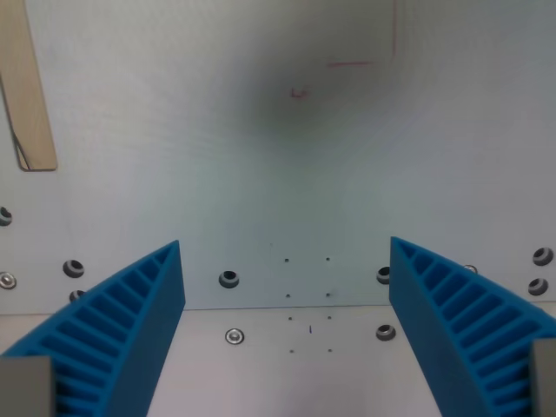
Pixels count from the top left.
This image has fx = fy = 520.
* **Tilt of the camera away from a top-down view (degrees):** 22
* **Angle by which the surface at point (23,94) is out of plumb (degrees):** 89
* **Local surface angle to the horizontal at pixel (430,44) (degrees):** 0
